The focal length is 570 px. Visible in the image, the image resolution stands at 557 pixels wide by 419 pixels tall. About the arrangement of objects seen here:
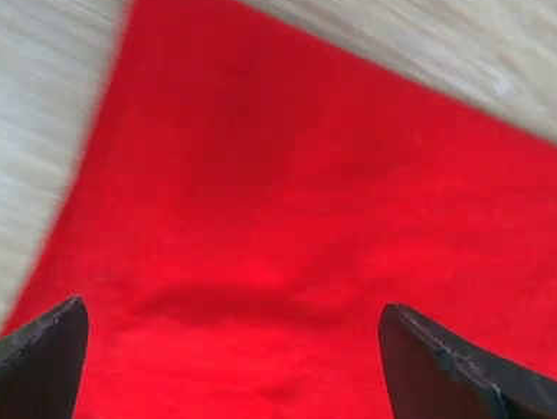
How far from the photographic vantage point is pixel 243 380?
237 mm

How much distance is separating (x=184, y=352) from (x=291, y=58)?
0.403 feet

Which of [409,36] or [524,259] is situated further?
[524,259]

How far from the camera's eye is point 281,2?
192 millimetres

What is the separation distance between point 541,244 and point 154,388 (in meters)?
0.171

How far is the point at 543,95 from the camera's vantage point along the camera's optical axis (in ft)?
0.701

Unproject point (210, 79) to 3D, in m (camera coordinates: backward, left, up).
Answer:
(-0.197, 0.024, 0.044)

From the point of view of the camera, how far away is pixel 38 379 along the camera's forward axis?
11.0 cm

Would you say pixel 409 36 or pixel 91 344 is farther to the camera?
pixel 91 344

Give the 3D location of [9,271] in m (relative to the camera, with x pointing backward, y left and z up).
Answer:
(-0.211, 0.104, -0.024)

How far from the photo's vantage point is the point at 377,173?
0.707 feet

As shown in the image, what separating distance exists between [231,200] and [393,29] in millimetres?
83

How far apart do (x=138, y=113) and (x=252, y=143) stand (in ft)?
0.136

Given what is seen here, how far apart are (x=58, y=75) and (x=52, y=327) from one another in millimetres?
103

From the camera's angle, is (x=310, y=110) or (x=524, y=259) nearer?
(x=310, y=110)

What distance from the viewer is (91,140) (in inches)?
7.84

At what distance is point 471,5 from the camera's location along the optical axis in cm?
20.0

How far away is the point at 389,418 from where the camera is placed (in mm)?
253

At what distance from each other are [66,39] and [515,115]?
16.2 centimetres

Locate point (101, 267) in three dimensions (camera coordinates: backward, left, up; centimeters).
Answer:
(-21.3, 6.8, -2.2)

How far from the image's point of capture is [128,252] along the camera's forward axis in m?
0.213
